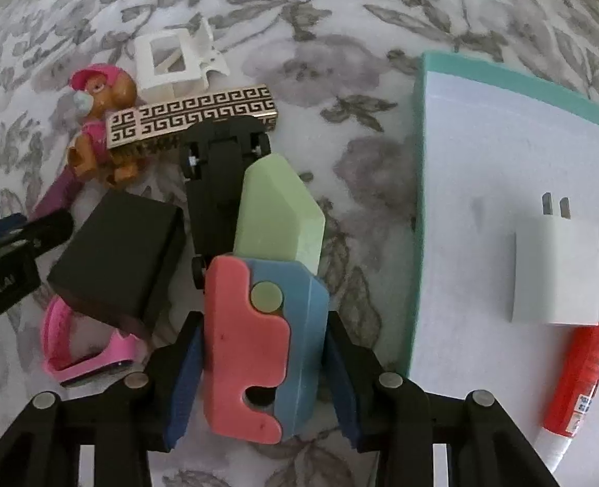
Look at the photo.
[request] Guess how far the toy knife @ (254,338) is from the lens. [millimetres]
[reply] 100 millimetres
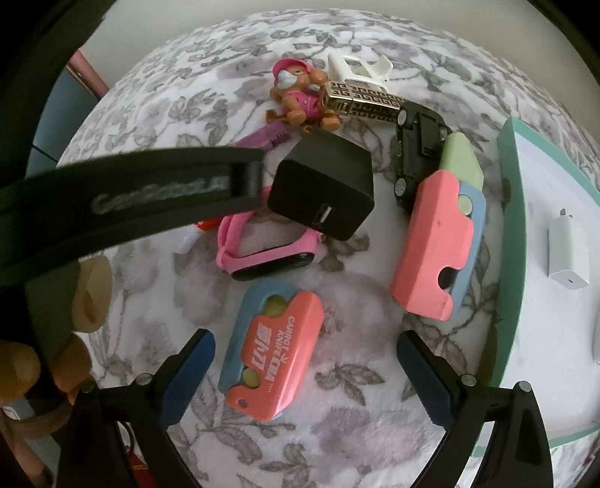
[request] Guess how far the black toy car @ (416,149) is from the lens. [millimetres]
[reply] 105 millimetres
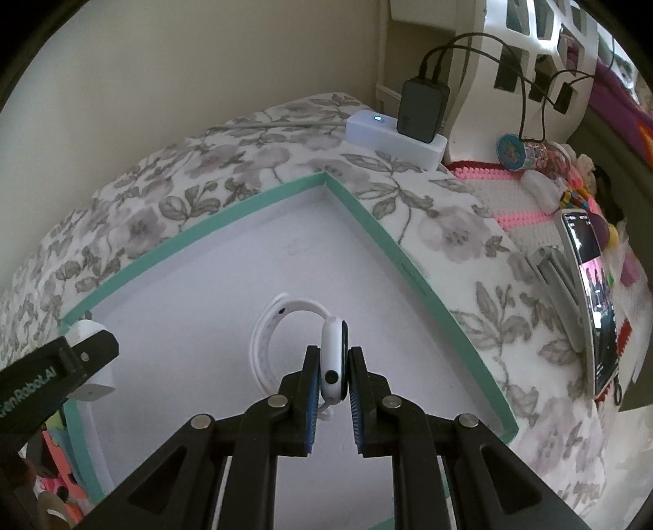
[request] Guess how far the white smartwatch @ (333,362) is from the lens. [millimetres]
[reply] 100 millimetres
